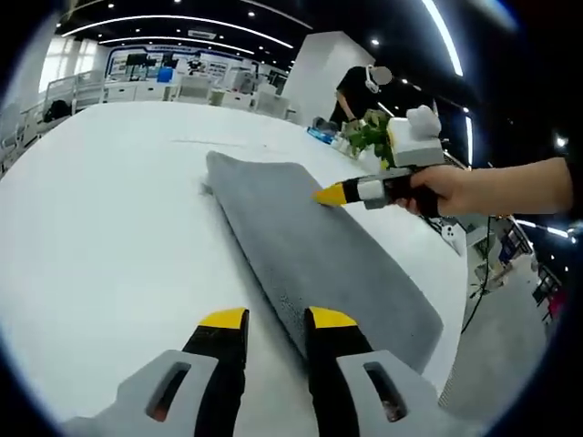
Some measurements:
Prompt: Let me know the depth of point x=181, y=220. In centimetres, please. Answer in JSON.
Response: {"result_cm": 17.4}

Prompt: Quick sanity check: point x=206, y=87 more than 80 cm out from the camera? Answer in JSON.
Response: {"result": true}

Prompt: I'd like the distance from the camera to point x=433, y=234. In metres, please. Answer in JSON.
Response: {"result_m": 0.506}

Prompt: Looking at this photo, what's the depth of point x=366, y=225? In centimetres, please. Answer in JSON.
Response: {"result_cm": 32.8}

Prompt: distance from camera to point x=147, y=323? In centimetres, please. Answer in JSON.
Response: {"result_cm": 9.0}

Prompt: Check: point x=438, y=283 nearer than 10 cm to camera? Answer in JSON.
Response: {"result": false}

